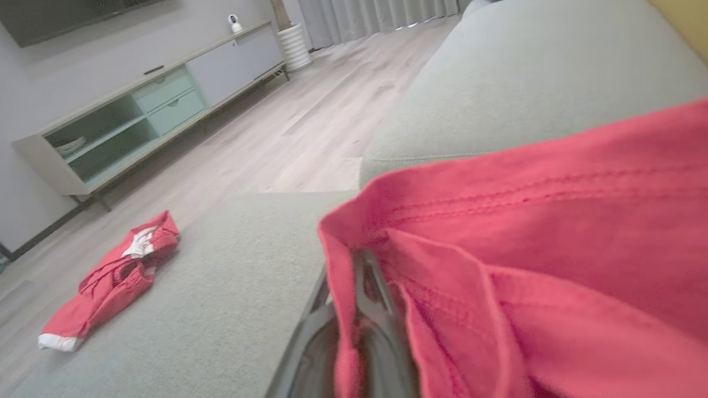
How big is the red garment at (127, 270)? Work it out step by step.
Real size ≈ 23.1 cm
Edges: (51, 347), (174, 224)
Size in pixels = √((174 − 51)² + (347 − 224)²) = 174 px
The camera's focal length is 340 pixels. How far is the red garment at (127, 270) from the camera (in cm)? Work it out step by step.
Depth = focal length × real size ÷ size in pixels = 340 × 23.1 ÷ 174 = 45.1 cm
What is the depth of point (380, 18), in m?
3.38
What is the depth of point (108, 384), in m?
0.33
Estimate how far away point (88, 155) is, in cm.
184.6
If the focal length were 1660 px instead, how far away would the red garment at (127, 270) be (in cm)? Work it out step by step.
Depth = focal length × real size ÷ size in pixels = 1660 × 23.1 ÷ 174 = 220.4 cm
